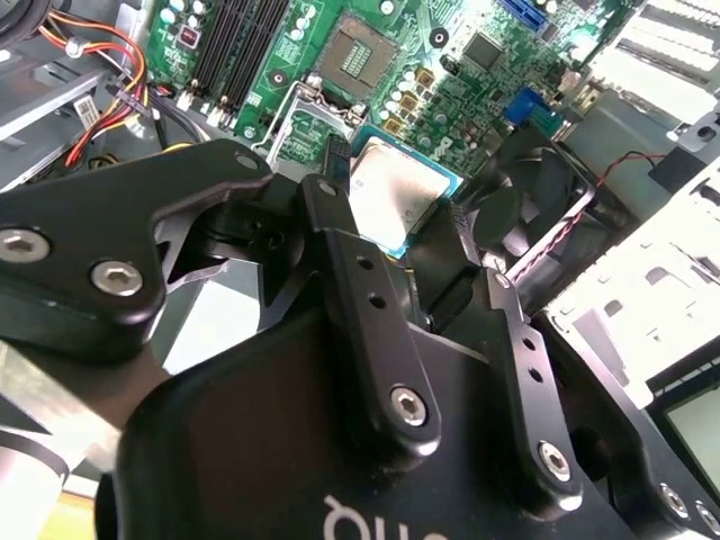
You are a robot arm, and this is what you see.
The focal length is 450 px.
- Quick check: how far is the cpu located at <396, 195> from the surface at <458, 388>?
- The cpu located at <396, 195> and the surface at <458, 388> sit about 3.2 inches from each other.
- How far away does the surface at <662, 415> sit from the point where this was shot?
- The depth of the surface at <662, 415> is 56.6 inches.
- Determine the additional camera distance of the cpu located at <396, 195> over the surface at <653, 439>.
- The distance from the camera to the cpu located at <396, 195> minus the distance to the surface at <653, 439> comes out to 2.0 inches.
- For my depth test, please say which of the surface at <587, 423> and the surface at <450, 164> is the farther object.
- Of the surface at <587, 423> and the surface at <450, 164>, the more remote from the camera is the surface at <450, 164>.
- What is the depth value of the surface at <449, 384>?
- The camera is separated from the surface at <449, 384> by 3.4 inches.
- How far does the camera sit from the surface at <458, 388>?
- The surface at <458, 388> appears at a camera distance of 3.4 inches.
